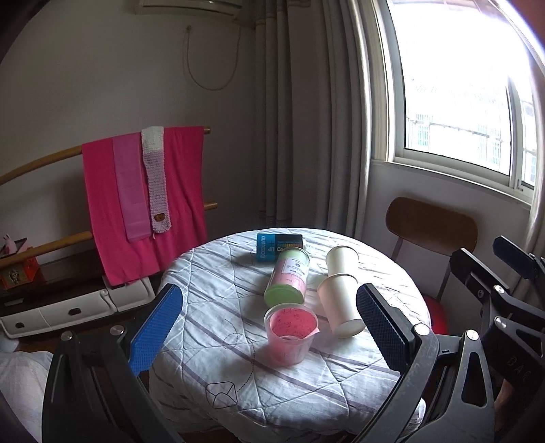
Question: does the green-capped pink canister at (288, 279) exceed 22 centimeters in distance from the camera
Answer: yep

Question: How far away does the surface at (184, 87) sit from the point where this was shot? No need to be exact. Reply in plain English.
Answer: Looks like 116 centimeters.

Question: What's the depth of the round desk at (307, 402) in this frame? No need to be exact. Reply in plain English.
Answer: 18 centimeters from the camera.

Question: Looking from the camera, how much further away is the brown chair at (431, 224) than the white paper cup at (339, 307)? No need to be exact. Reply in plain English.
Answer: 40 centimeters behind.

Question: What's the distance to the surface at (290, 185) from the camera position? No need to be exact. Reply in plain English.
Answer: 135 centimeters.

